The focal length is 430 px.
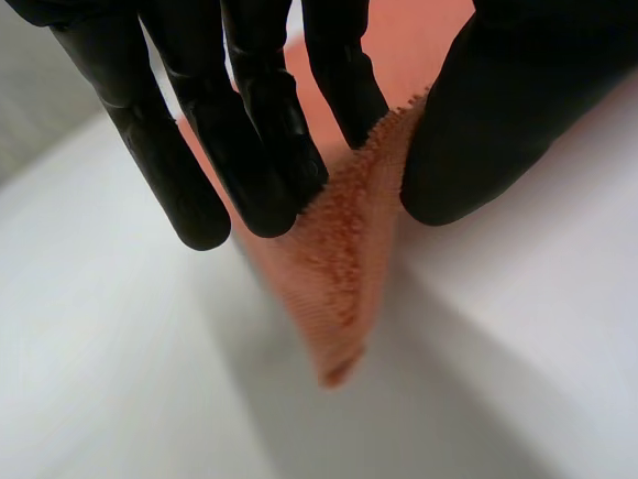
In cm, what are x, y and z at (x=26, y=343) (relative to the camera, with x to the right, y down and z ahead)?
(-19.9, 7.1, 29.1)

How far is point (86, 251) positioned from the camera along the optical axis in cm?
35.0

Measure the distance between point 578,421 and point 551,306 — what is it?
44mm

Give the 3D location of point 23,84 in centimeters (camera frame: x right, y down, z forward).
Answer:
(-39.1, -20.5, 56.7)

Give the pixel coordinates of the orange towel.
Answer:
[345,272]

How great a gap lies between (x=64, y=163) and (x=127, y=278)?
333 millimetres

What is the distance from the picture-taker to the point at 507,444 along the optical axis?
152 mm

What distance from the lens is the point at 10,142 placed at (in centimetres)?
58.9

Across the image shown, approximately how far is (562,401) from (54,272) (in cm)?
36.1

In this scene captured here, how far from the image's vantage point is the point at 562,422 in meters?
0.151

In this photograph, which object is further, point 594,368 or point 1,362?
point 1,362

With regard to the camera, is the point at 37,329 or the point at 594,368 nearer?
the point at 594,368

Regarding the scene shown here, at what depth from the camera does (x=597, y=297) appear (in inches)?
6.72

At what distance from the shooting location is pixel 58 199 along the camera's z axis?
46.5cm

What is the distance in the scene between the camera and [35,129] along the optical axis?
596 mm

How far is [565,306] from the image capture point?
0.173m

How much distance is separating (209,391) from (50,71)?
0.563 meters

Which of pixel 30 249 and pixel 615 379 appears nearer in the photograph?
pixel 615 379
